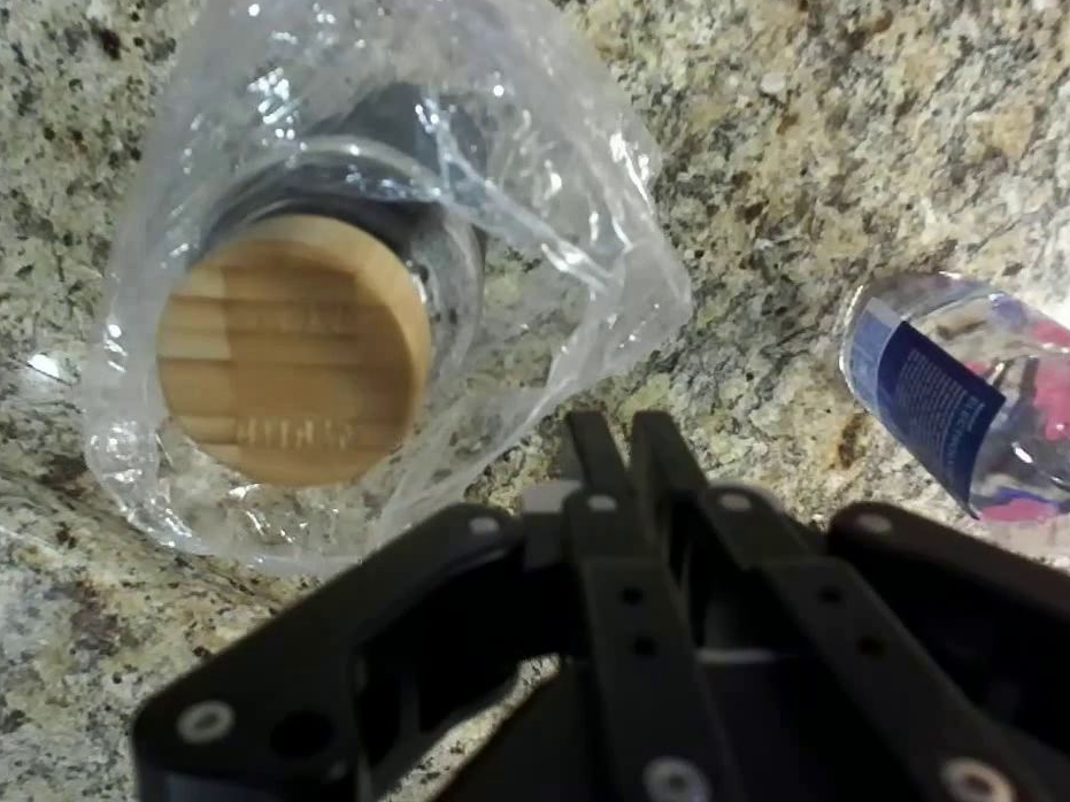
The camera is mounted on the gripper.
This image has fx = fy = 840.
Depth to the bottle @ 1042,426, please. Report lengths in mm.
263 millimeters.
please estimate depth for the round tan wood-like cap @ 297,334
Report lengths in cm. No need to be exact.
15 centimeters.
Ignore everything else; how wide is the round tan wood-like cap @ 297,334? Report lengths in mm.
49 millimeters.
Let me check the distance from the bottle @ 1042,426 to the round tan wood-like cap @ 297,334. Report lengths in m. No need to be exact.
0.24 meters.
